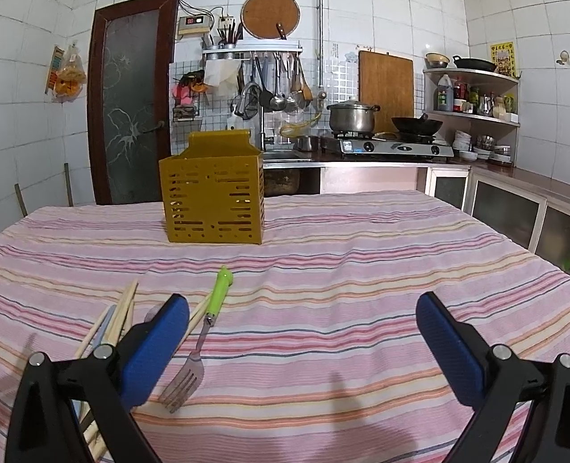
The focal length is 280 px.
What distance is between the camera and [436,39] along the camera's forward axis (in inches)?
58.73

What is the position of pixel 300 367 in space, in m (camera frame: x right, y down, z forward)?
(0.010, 0.105, 0.193)

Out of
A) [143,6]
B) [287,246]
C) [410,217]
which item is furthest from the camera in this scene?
[143,6]

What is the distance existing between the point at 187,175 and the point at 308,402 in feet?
1.07

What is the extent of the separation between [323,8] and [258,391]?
1953mm

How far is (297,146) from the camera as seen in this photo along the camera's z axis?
5.223ft

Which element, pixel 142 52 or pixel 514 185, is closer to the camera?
pixel 514 185

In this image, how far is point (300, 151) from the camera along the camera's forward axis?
59.16 inches

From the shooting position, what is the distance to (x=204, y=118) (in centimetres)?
152.5

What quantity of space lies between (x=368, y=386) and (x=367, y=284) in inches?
5.39

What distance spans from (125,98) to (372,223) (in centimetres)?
173.8

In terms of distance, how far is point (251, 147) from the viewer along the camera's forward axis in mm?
432

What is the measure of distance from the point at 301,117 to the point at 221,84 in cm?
52.6

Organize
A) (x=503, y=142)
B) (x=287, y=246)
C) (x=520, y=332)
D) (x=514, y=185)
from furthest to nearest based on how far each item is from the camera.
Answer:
(x=503, y=142), (x=514, y=185), (x=287, y=246), (x=520, y=332)

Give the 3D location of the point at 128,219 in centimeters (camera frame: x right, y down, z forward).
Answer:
(-31.6, -2.0, 49.2)

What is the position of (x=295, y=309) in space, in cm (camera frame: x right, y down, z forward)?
(1.0, 7.6, 26.1)

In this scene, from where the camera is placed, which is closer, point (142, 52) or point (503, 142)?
point (142, 52)

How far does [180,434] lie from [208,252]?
26.3 cm

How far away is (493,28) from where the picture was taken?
1.20m

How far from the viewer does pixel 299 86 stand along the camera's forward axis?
1.48 metres

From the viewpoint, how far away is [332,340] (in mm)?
220

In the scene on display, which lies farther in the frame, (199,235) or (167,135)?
(167,135)

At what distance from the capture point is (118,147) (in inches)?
59.98
